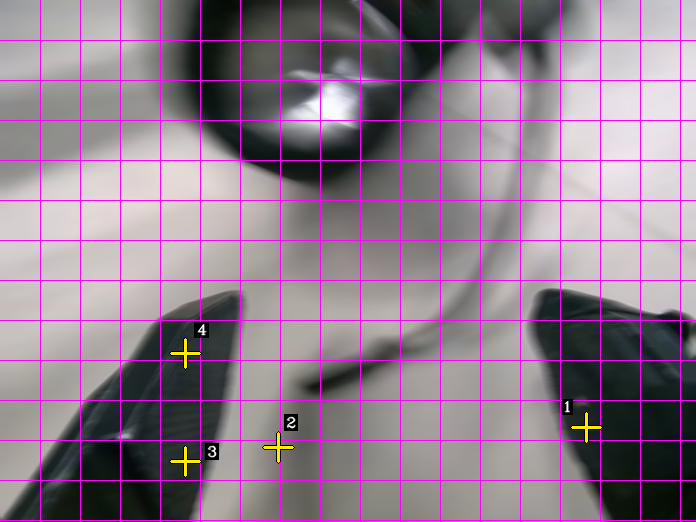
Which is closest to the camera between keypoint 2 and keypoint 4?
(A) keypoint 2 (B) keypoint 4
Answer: (B) keypoint 4
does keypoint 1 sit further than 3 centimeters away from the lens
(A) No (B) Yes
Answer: (B) Yes
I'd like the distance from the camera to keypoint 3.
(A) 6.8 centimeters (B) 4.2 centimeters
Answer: (A) 6.8 centimeters
